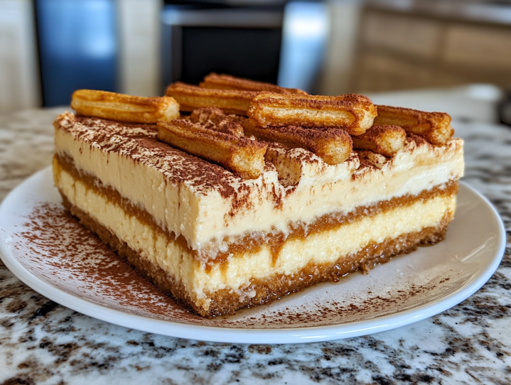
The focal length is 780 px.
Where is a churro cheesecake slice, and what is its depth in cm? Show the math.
Position in the image: (249, 211)
Edges: (59, 190), (454, 208)
Size in the image = sqrt((454 - 59)^2 + (208 - 190)^2) = 395 px
Actual size ≈ 14.5 cm
Distance = focal length * actual size / size in the image = 780 * 14.5 / 395 = 28.6 cm
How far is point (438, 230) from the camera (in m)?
0.330
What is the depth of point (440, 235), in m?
0.329
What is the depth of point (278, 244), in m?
0.279
